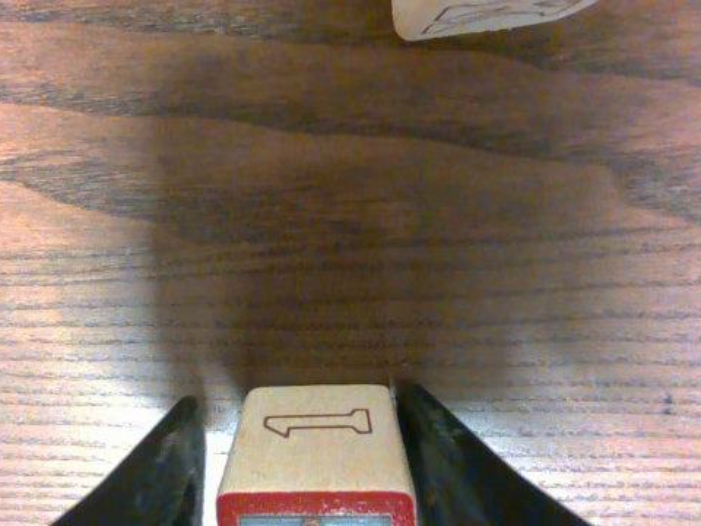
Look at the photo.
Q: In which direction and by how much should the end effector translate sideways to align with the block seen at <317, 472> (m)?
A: My estimate is 0.004 m right.
